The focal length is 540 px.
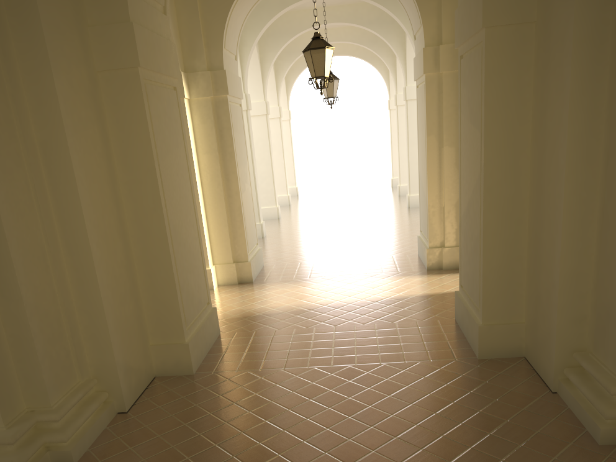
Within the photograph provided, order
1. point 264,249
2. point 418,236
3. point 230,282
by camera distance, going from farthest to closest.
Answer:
point 264,249 → point 418,236 → point 230,282

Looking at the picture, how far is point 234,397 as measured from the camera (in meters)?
5.92

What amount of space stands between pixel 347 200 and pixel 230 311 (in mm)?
14819

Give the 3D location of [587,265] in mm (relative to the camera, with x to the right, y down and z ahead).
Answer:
(2634, 326, 5145)

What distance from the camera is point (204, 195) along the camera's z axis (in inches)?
425

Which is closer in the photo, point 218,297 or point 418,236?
point 218,297

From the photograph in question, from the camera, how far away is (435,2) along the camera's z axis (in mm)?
10058

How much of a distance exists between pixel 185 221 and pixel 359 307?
321cm

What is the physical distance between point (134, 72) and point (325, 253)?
7.76 m

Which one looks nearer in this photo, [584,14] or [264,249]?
[584,14]

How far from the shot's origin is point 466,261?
23.5ft

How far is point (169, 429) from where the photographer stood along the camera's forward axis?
5312mm

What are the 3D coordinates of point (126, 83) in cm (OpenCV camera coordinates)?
(-196, -156, 617)

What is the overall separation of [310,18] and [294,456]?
16.8 m

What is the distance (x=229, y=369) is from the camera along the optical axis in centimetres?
673

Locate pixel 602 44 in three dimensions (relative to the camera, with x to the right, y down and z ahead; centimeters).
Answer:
(245, -153, 484)

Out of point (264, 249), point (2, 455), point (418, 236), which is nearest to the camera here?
point (2, 455)

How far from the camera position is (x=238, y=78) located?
11.6m

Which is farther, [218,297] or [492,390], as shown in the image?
[218,297]

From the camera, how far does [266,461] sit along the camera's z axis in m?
4.59

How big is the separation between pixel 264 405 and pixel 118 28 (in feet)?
13.9

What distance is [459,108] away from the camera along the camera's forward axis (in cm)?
724

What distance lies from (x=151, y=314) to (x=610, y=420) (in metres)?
5.03
